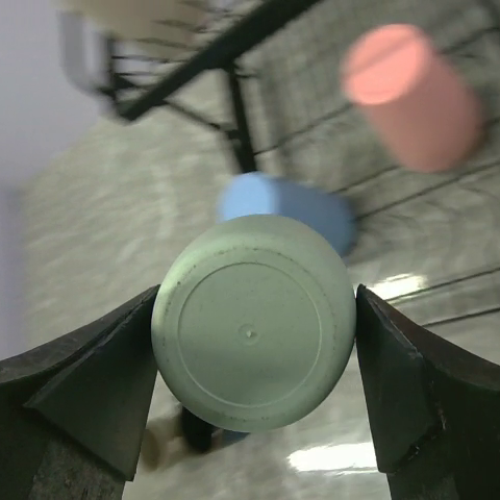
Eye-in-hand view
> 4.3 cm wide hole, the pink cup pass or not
No
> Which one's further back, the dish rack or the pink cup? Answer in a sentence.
I'd go with the dish rack.
